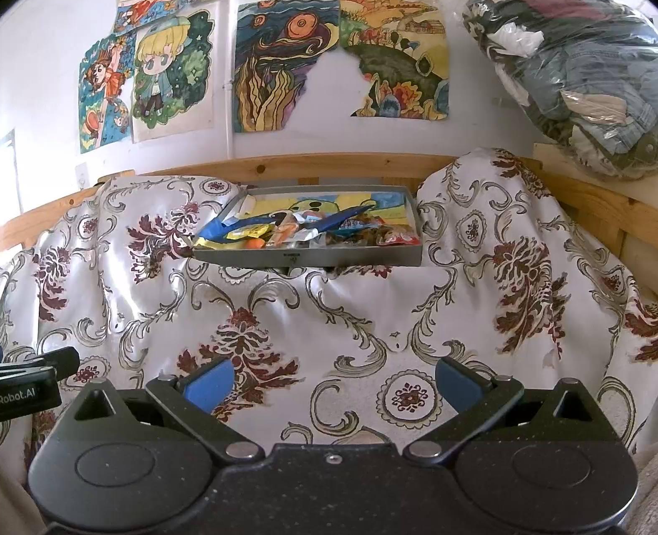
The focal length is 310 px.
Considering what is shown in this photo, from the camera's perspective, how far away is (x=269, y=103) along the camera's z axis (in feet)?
2.20

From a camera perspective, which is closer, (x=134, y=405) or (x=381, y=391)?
(x=134, y=405)

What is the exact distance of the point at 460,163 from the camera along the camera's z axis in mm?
547

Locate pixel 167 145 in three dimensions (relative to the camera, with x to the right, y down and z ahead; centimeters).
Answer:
(-42.9, -33.1, 70.8)

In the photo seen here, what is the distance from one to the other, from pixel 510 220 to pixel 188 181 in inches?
23.00

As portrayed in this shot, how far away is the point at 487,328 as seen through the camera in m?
0.33

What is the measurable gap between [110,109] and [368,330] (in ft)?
3.05

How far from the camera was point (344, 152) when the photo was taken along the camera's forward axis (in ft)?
2.16

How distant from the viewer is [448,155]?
0.69m

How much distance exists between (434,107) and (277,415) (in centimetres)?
71.9

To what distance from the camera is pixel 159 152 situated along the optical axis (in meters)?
0.72

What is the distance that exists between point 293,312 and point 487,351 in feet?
0.78

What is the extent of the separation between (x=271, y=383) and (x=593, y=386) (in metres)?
0.33

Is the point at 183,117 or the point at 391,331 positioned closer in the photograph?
the point at 391,331

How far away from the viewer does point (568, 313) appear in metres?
0.25

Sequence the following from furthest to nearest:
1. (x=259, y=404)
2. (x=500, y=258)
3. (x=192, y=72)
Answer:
(x=192, y=72)
(x=500, y=258)
(x=259, y=404)

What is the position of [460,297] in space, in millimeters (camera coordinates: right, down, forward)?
(171, 38, 378)

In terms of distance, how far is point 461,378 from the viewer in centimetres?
9.8

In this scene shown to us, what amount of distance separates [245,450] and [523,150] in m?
0.88

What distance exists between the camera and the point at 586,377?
0.640 feet

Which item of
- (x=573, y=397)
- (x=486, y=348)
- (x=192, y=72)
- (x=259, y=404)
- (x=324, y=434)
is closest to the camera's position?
(x=573, y=397)

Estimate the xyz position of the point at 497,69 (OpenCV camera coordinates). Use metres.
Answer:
(0.351, -0.425, 0.489)

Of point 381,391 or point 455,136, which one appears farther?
point 455,136
